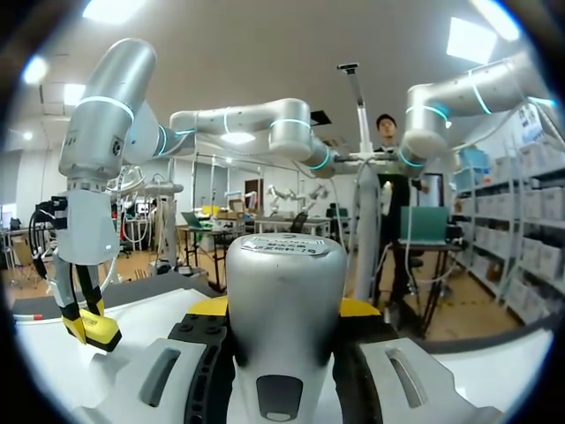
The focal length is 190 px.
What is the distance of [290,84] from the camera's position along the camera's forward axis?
2.06 m

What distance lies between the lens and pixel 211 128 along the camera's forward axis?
52.8 cm

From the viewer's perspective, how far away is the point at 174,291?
1.278 ft

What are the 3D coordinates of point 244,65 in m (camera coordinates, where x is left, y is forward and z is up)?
(0.512, 1.624, 1.814)

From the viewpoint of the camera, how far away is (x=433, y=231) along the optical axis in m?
0.96

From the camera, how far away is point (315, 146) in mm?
599

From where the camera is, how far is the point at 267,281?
62 mm

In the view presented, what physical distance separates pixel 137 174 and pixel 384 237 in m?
1.74

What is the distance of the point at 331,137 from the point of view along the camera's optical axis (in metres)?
3.90

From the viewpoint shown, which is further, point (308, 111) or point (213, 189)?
point (213, 189)

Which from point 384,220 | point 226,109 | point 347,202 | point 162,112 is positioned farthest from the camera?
point 347,202

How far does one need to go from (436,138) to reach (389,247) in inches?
34.96

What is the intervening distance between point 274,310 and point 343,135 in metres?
4.30

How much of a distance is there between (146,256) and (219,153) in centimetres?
311.5

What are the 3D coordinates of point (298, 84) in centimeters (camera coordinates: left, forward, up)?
(-15.7, 205.7, 182.1)

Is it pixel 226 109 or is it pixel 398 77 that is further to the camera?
pixel 398 77

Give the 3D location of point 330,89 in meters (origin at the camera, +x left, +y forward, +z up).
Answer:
(-0.609, 2.124, 1.814)

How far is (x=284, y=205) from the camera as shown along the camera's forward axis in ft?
13.62

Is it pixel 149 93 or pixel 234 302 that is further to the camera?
pixel 149 93

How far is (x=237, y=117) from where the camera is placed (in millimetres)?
502

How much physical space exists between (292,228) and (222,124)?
6.160ft

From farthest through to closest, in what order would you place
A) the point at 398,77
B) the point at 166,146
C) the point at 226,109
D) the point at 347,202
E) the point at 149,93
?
the point at 347,202
the point at 149,93
the point at 398,77
the point at 226,109
the point at 166,146

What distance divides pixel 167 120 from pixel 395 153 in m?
3.67
